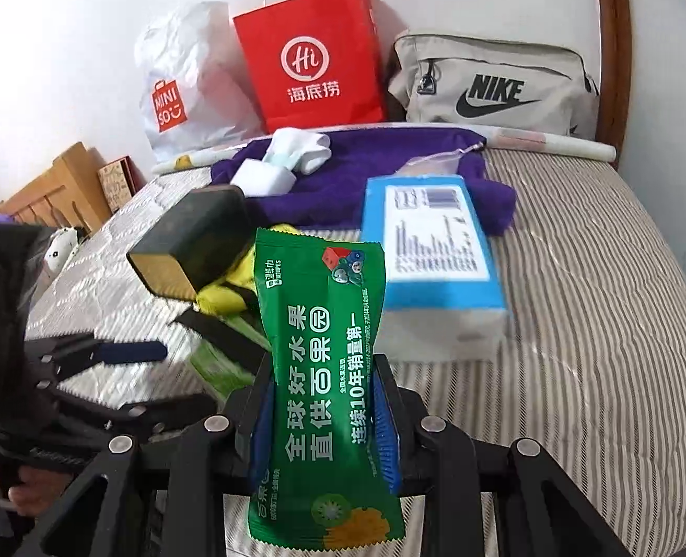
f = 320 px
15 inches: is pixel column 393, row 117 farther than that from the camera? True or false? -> True.
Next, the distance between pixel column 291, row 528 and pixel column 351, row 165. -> Somewhere around 16.9 inches.
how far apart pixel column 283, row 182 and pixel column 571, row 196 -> It comes to 14.2 inches.
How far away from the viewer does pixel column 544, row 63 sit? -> About 14.0 inches.
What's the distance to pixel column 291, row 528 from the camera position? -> I'd estimate 3.0 inches.
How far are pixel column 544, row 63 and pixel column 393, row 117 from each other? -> Around 11.9 inches.
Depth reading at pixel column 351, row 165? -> Around 17.1 inches.
